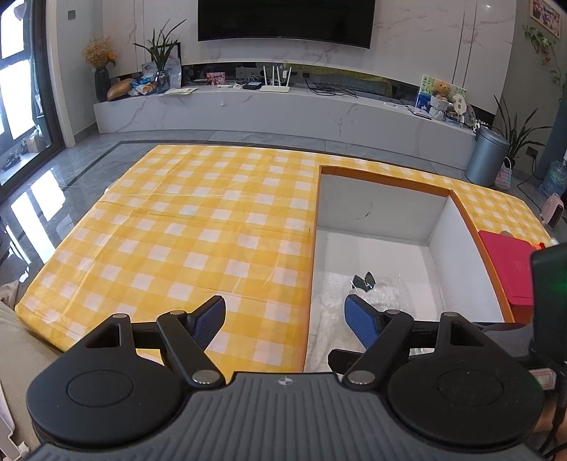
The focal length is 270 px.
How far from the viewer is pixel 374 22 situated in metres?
1.239

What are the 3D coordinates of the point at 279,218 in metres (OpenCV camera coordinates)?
(-0.009, -0.029, 0.431)

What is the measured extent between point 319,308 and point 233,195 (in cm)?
27.1

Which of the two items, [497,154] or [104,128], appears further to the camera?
[104,128]

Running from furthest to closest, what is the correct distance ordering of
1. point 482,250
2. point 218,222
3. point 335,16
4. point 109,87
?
1. point 109,87
2. point 335,16
3. point 218,222
4. point 482,250

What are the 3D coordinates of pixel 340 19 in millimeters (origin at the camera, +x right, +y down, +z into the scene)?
(340, -1345, 1209)

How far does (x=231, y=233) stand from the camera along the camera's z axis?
401mm

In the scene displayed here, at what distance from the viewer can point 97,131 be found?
75.07 inches

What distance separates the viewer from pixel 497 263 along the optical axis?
8.88 inches

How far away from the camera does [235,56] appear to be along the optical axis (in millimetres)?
1551

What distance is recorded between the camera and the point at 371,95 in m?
1.610

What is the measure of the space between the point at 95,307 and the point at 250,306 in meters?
0.217

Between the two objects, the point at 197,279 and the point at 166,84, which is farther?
the point at 166,84

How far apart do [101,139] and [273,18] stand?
1679 millimetres

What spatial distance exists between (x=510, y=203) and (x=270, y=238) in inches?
27.17

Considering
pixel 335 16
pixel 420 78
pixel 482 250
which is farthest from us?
pixel 420 78

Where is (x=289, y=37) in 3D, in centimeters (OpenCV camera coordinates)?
(2.9, -127.2, 135.0)

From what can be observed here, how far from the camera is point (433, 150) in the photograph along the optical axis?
1553 millimetres

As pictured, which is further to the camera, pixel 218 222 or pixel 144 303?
pixel 218 222

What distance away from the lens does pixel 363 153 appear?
5.163 ft

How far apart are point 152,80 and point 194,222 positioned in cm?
186.6

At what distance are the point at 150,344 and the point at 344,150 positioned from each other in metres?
1.661

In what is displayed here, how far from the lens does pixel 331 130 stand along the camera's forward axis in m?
1.618
